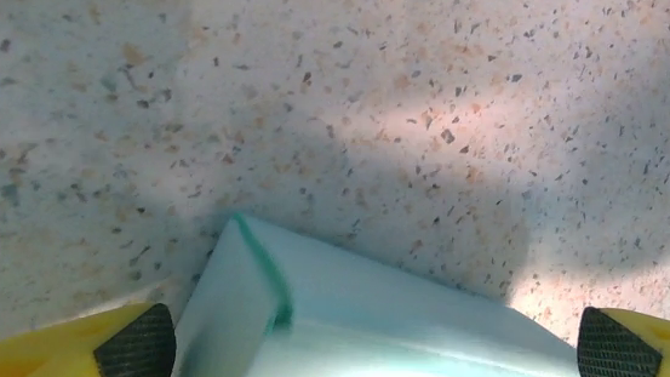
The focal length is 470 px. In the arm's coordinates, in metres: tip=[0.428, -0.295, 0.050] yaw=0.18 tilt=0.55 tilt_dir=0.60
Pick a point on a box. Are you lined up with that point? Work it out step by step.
Box: at (370, 352)
Going straight down, the gripper lands at: (375, 330)
Error right in the picture: about -0.007 m
Error up in the picture: about 0.003 m
Picture right, in the arm's axes = (cos(yaw), sin(yaw)) = (cos(0.18), sin(0.18)) = (0.984, 0.179)
Picture up, in the arm's axes = (-sin(yaw), cos(yaw)) = (-0.179, 0.984)
Move = error right * picture right + error up * picture up = -0.007 * (0.984, 0.179) + 0.003 * (-0.179, 0.984) = (-0.007, 0.002) m
Goal = tip + move = (0.428, -0.295) + (-0.007, 0.002) = (0.421, -0.293) m
Length of the move = sqrt((-0.007)^2 + 0.002^2) = 0.007 m
Lined up (within 0.02 m)? 0.007 < 0.02, so yes
